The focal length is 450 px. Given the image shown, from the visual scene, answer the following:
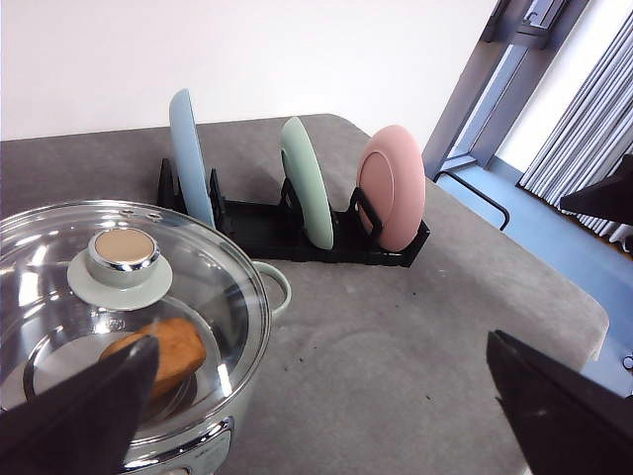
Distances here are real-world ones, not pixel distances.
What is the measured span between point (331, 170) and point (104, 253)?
681 millimetres

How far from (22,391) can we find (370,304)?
430 millimetres

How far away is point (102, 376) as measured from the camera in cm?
8.5

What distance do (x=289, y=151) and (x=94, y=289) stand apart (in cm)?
31.9

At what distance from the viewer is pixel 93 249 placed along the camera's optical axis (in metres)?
0.313

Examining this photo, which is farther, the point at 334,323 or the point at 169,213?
the point at 334,323

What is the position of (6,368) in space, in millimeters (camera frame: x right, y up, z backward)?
(-270, -110, -376)

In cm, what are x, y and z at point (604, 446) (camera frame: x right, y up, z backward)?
(4.5, -3.5, -7.4)

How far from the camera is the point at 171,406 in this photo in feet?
1.301

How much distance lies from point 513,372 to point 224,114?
0.945 metres

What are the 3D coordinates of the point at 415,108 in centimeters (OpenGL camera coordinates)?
(30.3, 45.0, -157.5)

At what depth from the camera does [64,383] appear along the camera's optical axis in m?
0.082

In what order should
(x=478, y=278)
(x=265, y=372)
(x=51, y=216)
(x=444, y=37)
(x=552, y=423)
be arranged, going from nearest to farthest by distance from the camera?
1. (x=552, y=423)
2. (x=51, y=216)
3. (x=265, y=372)
4. (x=478, y=278)
5. (x=444, y=37)

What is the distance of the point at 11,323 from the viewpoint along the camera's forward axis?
0.381m

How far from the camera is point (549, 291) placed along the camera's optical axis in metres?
0.864

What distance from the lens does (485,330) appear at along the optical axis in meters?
0.706

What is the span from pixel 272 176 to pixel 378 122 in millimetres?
699

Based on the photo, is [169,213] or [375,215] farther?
[375,215]

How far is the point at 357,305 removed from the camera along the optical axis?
0.653 m

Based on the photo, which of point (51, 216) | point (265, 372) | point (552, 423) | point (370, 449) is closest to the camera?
point (552, 423)

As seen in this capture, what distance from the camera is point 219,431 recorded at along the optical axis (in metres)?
0.326

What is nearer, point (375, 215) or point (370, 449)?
point (370, 449)

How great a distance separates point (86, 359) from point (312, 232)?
0.310 metres
